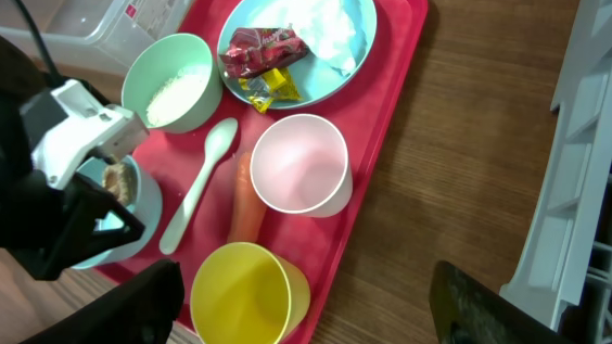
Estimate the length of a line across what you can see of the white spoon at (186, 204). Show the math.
Real span ≈ 15.4 cm
Opposite edges: (163, 252), (229, 119)
Span in pixels = √((229 - 163)² + (252 - 119)²) = 148 px
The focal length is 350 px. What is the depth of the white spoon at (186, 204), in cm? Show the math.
Distance = focal length · real span / span in pixels = 350 · 15.4 / 148 = 36.4 cm
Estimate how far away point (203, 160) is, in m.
0.391
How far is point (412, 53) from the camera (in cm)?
34.0
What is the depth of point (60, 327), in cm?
5.9
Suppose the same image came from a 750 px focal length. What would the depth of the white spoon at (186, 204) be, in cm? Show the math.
Distance = focal length · real span / span in pixels = 750 · 15.4 / 148 = 78.0 cm
